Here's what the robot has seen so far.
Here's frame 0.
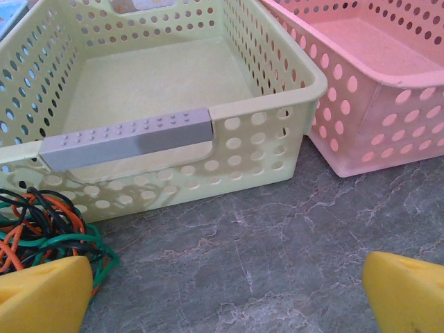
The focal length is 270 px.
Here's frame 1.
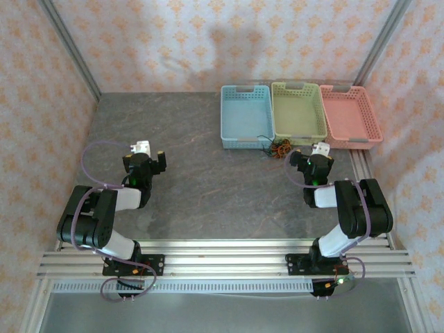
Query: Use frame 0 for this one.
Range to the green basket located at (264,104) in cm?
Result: 13.2
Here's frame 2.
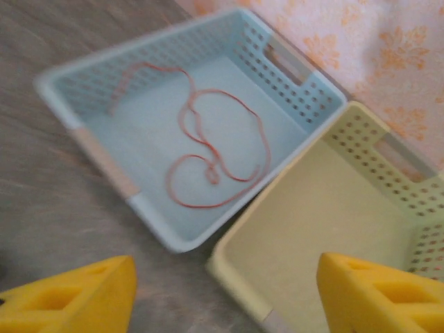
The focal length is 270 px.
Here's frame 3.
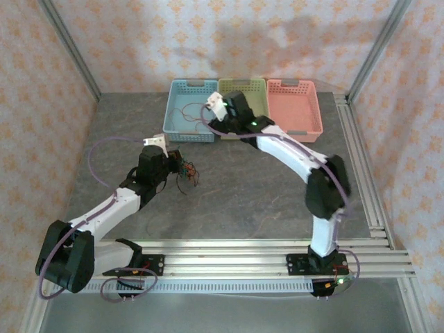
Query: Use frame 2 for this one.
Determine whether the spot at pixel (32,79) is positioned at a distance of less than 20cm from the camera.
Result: No
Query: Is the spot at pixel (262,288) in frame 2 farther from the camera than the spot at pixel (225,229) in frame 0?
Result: Yes
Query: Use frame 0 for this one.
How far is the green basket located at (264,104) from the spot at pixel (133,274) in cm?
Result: 12.6
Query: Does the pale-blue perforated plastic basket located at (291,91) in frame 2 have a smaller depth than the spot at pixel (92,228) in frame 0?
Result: No
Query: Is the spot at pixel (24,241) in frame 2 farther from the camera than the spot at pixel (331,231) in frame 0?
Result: Yes
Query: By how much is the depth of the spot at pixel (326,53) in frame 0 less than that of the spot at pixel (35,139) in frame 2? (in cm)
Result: 14.0
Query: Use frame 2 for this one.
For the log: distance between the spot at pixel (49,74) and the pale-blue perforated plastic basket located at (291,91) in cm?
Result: 30.1
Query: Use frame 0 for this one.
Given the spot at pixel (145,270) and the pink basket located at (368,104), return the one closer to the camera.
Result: pink basket located at (368,104)
